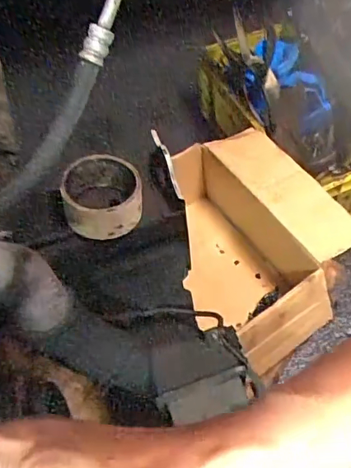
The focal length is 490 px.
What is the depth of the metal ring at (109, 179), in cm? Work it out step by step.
Endpoints: (100, 153), (100, 240)
Physical size: about 10.0 cm
Apparent size = 240 - 153 = 87 px
Distance from the camera = focal length * physical size / apparent size = 490 * 10.0 / 87 = 56.3 cm
